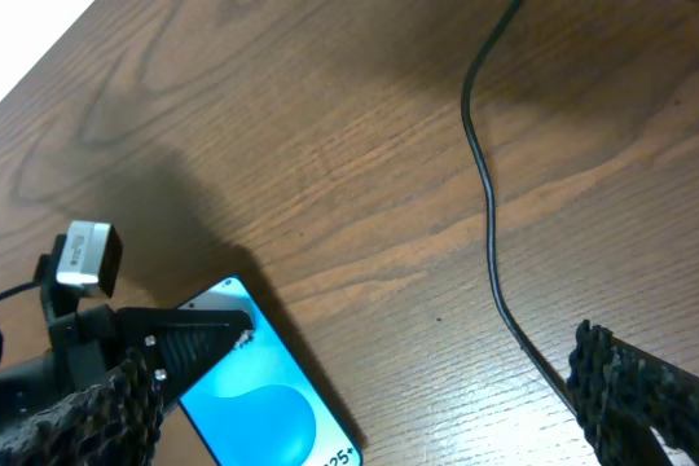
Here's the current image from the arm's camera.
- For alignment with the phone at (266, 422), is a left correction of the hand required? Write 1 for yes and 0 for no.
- 1
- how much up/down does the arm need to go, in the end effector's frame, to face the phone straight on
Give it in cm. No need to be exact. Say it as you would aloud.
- seventeen centimetres down
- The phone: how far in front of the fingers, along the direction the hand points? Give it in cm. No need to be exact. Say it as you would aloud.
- fourteen centimetres
